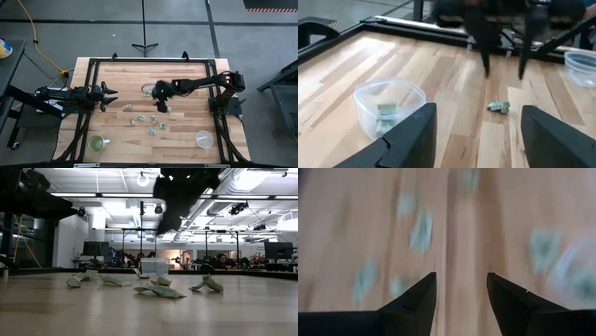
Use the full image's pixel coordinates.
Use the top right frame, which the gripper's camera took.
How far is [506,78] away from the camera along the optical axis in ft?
1.96

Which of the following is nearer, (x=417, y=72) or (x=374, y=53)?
(x=417, y=72)

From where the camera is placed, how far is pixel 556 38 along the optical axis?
0.72m

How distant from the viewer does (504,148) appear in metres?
0.38

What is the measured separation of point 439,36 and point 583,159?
0.72 meters

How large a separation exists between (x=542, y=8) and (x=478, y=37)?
8.7cm

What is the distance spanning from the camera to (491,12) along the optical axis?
0.33 m

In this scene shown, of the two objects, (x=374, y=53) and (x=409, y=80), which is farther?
(x=374, y=53)

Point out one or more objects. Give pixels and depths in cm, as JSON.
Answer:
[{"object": "lone scrap", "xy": [499, 107], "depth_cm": 47.5}]

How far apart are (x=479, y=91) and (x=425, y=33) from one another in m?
0.33

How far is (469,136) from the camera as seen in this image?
15.62 inches

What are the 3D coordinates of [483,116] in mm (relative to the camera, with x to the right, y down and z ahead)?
(60, 54, 447)

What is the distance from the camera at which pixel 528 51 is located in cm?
33.8

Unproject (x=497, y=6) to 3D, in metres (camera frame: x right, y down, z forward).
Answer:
(0.062, -0.095, 0.324)

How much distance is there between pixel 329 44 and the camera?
63.3 cm

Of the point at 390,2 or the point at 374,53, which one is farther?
the point at 390,2

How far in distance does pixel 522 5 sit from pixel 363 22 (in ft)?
1.94

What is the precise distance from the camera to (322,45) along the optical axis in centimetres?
61.2
